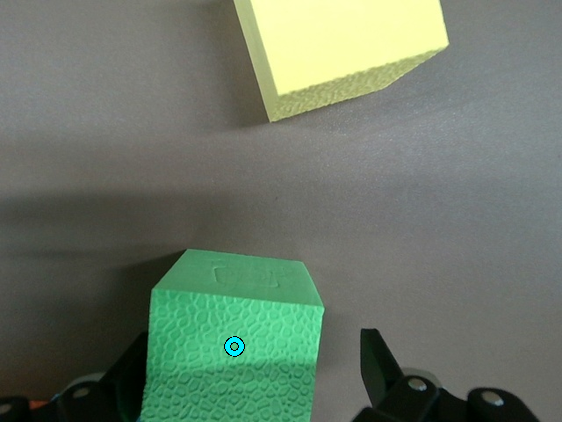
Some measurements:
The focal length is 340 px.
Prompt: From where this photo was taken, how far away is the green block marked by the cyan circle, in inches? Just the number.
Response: 4.5

